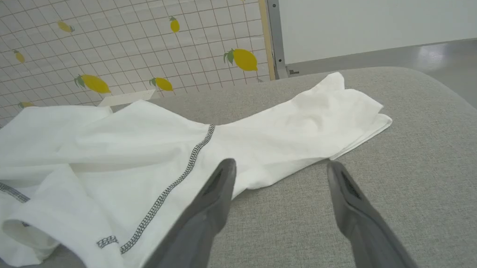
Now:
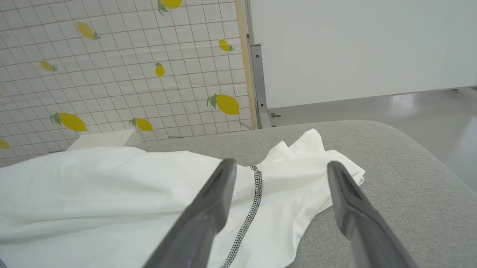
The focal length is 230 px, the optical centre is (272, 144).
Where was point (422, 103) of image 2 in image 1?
[453, 55]
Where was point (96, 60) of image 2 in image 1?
[111, 18]
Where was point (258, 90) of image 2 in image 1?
[276, 44]
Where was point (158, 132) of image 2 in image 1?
[178, 91]
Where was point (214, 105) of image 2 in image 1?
[231, 61]
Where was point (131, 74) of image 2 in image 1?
[147, 31]
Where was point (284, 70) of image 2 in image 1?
[303, 20]
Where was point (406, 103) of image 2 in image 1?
[435, 54]
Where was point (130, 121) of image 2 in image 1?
[150, 81]
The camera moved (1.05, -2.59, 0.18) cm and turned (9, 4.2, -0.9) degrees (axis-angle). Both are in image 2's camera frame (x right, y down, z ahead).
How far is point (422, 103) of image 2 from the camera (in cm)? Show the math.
Same point in image 1: (453, 55)
Lens distortion: too large to triangulate
Depth ~ 119.4 cm
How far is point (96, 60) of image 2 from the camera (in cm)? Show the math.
Same point in image 1: (111, 18)
Lens distortion: small
With the camera's turn undone = (111, 18) rotated by (-9, -4.2, 0.9) degrees = (99, 54)
Parallax in y = 54 - 60 = -6 px, too small to triangulate
Depth ~ 74.0 cm
